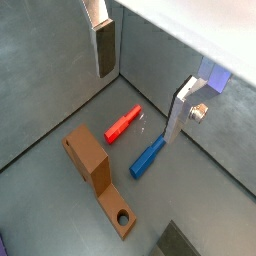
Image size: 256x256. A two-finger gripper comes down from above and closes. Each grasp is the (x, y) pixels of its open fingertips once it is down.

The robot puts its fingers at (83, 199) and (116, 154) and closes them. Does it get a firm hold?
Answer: Yes

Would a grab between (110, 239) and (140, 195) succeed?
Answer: No

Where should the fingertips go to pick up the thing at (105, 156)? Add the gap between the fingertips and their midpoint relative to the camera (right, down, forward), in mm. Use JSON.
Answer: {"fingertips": [[87, 193], [115, 163]], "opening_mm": 53, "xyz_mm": [-34, 54, 231]}

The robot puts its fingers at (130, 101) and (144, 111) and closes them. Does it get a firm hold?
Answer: No

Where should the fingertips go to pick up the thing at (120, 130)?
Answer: [[117, 118], [132, 129]]

